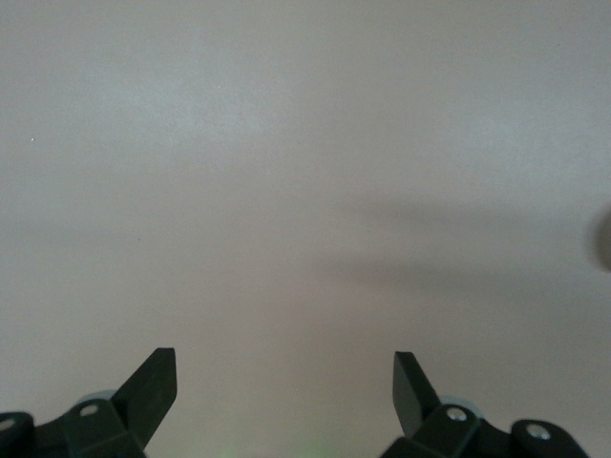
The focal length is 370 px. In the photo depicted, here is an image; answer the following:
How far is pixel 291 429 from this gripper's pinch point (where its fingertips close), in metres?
0.532

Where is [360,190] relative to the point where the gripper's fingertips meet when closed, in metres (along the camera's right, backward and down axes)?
(0.087, -0.381, -0.125)

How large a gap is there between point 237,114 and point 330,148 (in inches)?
5.59

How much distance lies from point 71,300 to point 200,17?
0.470m

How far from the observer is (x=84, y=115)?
0.530 meters

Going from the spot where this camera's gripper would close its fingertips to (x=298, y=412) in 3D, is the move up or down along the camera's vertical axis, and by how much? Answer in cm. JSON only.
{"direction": "down", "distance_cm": 23.8}

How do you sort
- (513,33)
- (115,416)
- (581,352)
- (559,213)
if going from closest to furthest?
(115,416) → (513,33) → (559,213) → (581,352)

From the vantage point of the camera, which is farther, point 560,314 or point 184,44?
point 560,314

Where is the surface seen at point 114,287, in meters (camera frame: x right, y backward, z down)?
(-0.306, -0.579, 0.086)

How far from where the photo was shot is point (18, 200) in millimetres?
554

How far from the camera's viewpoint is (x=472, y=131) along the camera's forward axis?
1.732 feet

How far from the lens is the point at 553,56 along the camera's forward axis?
0.508m

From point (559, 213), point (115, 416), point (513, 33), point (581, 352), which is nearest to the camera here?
point (115, 416)

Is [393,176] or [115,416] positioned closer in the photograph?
[115,416]

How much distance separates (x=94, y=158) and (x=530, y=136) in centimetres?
63.6

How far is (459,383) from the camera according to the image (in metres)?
0.601

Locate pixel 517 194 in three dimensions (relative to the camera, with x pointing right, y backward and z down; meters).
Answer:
(0.310, -0.544, -0.058)

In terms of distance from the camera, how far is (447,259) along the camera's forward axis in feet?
1.848

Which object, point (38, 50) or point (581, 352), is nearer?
point (38, 50)

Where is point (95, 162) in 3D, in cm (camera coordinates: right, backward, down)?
(-31.4, -54.2, -10.4)

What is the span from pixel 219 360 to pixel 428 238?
0.384 meters

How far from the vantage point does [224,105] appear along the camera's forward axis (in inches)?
20.68

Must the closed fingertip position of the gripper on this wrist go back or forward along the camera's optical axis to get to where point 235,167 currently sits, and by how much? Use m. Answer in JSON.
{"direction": "forward", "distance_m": 0.377}

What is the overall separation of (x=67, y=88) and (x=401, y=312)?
1.950 ft

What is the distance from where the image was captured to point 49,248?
56.8 cm

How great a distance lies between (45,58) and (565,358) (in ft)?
2.965

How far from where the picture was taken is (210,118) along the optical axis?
52.9cm
